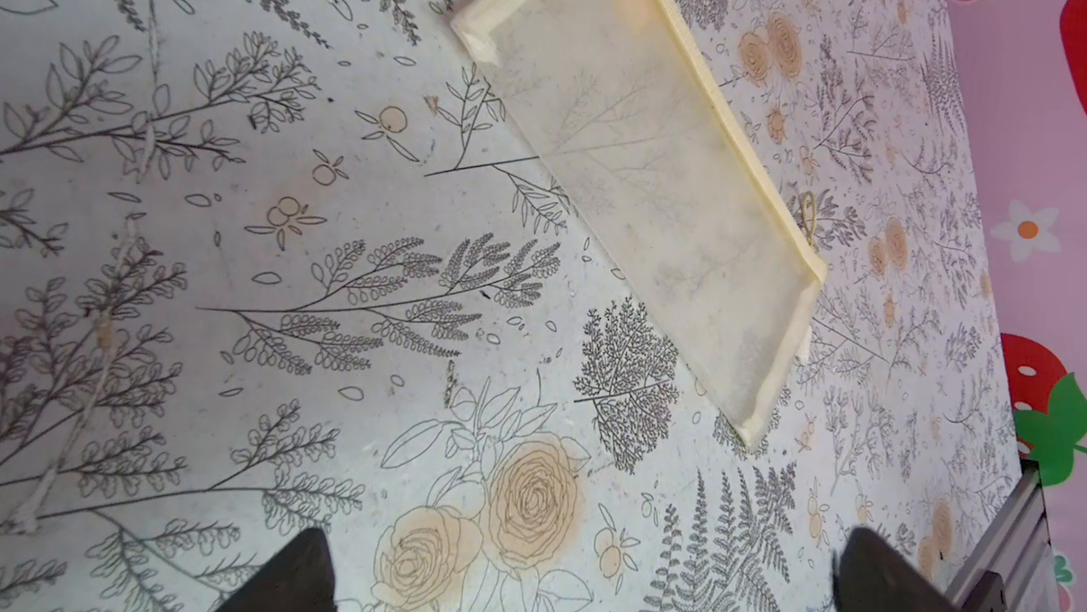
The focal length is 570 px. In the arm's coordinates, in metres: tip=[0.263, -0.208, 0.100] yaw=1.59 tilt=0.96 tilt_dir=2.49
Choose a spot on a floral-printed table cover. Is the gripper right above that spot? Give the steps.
Floral-printed table cover: pixel (200, 255)
Spot straight below the gripper: (384, 475)
Error right in the image ≈ -0.051 m
Error up in the image ≈ 0.053 m
Image right, in the arm's axes = (cos(yaw), sin(yaw)) = (cos(1.59), sin(1.59)) = (-0.019, 1.000)
Image up, in the arm's axes = (-sin(yaw), cos(yaw)) = (-1.000, -0.019)
Move = error right × image right + error up × image up = -0.051 × (-0.019, 1.000) + 0.053 × (-1.000, -0.019) = (-0.052, -0.052) m
New position = tip + move = (0.263, -0.208) + (-0.052, -0.052) = (0.211, -0.260) m
Length of the move = √((-0.052)² + (-0.052)²) = 0.074 m
Lined up (within 0.02 m)? 0.074 ≥ 0.02, so no
